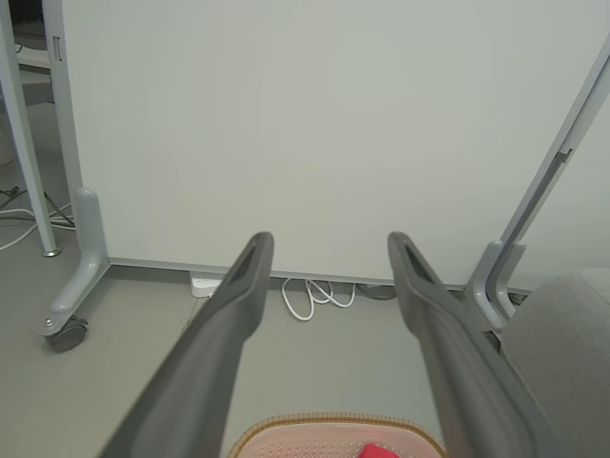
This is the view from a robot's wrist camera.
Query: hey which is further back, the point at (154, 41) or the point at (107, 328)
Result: The point at (107, 328)
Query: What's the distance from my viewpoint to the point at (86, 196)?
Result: Roughly 65.0 cm
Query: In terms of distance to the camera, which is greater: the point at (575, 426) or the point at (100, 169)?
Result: The point at (100, 169)
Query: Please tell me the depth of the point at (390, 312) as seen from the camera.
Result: Roughly 83.5 cm
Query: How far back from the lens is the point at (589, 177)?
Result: Roughly 68.5 cm
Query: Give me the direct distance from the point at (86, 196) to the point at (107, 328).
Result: Roughly 26.9 cm
